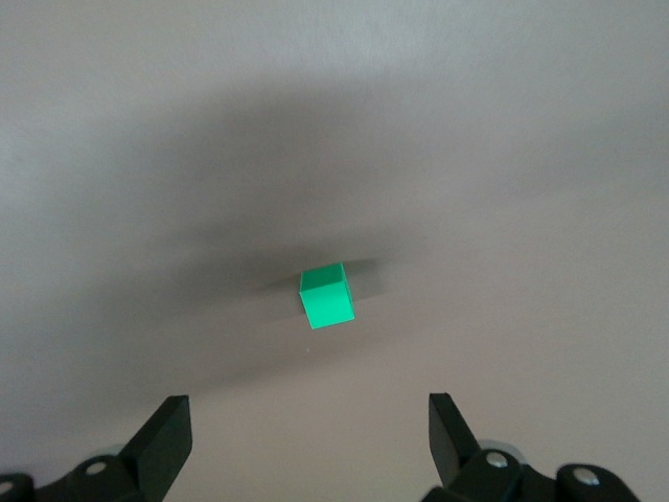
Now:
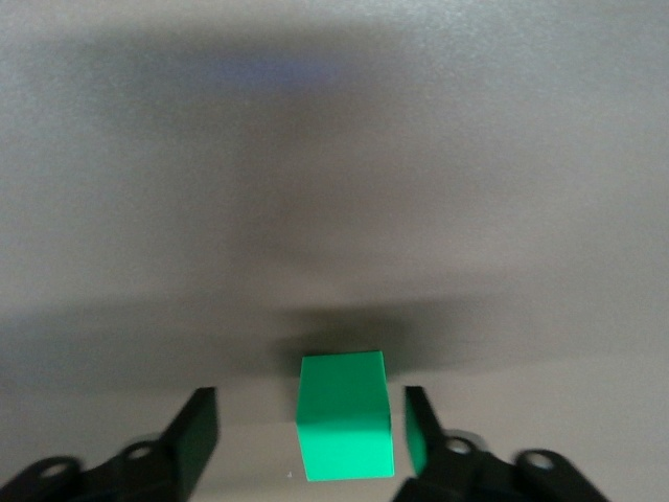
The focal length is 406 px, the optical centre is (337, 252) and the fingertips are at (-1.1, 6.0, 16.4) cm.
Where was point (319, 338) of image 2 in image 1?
[307, 261]
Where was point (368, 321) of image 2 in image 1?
[334, 247]
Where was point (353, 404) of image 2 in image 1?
[326, 281]
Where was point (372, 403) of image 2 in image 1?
[336, 279]
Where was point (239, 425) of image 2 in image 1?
[268, 322]
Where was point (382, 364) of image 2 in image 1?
[342, 267]
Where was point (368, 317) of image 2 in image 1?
[333, 245]
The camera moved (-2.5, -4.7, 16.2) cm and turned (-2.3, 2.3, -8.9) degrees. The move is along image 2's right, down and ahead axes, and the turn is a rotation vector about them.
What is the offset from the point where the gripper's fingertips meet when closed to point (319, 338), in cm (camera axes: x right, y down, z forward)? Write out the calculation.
Same point in image 1: (307, 261)
Lens distortion: small
Corrected for the turn = (307, 261) rotated by (2.3, -2.3, 8.9) degrees = (291, 239)
Parallax in y = 239 − 338 = -99 px
Pixels from centre = 239 − 252 = -13 px
Depth = (focal length × move down − pixels from centre × move ahead) ÷ parallax = (406 × (-4.7) − (-13) × 16.2) ÷ (-99) = (-1908.2 − (-210.6)) ÷ (-99) = -1697.6 ÷ (-99) = 17.1 cm
Right of the camera = (x − centre x) × depth ÷ focal length = (319 − 337) × 17.1 ÷ 406 = -0.8 cm
Down from the camera = (y − centre y) × depth ÷ focal length = (338 − 252) × 17.1 ÷ 406 = 3.6 cm
Offset = (right, down, depth) − fingertips = (-0.8, 3.6, 17.1) − (-1.1, 6.0, 16.4) = (0.3, -2.4, 0.7) cm
Would the fingertips close on that exact spot? no
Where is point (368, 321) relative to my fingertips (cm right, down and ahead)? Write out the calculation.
Same point in image 1: (334, 247)
Lens distortion: small
Corrected for the turn = (334, 247) rotated by (2.3, -2.3, 8.9) degrees = (320, 229)
Parallax in y = 229 − 321 = -92 px
Pixels from centre = 229 − 252 = -23 px
Depth = (focal length × move down − pixels from centre × move ahead) ÷ parallax = (406 × (-4.7) − (-23) × 16.2) ÷ (-92) = (-1908.2 − (-372.6)) ÷ (-92) = -1535.6 ÷ (-92) = 16.7 cm
Right of the camera = (x − centre x) × depth ÷ focal length = (368 − 337) × 16.7 ÷ 406 = 1.3 cm
Down from the camera = (y − centre y) × depth ÷ focal length = (321 − 252) × 16.7 ÷ 406 = 2.8 cm
Offset = (right, down, depth) − fingertips = (1.3, 2.8, 16.7) − (-1.1, 6.0, 16.4) = (2.4, -3.2, 0.3) cm
Would the fingertips close on that exact spot? no
